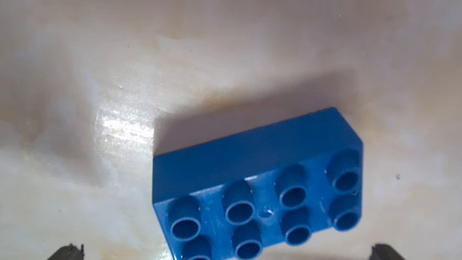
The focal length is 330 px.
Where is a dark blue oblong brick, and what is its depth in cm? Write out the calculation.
Position in the image: (257, 190)
Opposite edges: (158, 221), (363, 164)
Size in pixels = √((363 − 158)² + (221 − 164)²) = 213 px
Actual size ≈ 6.2 cm
Distance = focal length × actual size / size in pixels = 330 × 6.2 / 213 = 9.6 cm
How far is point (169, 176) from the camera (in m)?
0.10
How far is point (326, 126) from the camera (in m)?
0.11
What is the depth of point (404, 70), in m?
0.11
